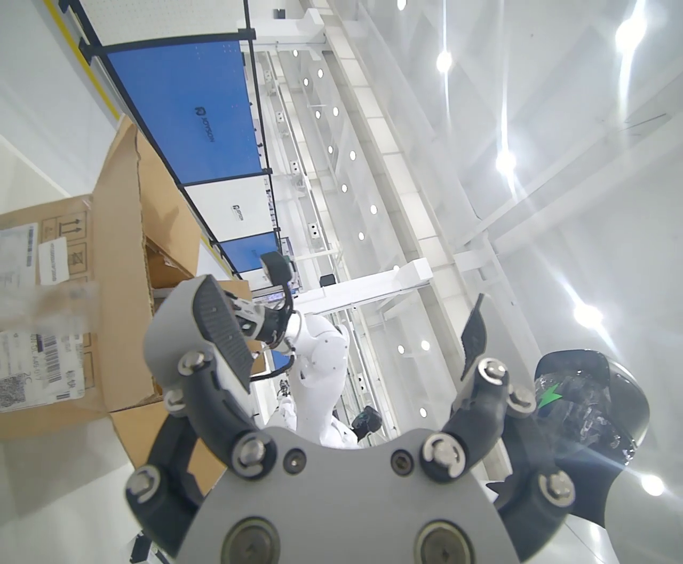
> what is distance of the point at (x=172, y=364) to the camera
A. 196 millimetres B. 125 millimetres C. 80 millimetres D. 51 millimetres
C
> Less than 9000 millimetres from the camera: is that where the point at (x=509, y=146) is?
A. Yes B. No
A
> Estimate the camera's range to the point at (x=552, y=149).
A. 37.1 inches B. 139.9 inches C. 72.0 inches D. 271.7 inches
B
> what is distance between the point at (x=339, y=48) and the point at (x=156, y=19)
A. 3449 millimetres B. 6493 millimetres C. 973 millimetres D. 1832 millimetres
B
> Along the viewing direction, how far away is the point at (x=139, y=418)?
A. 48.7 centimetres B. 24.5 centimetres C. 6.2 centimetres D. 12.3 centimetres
B
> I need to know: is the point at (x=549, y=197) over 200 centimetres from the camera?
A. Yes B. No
A
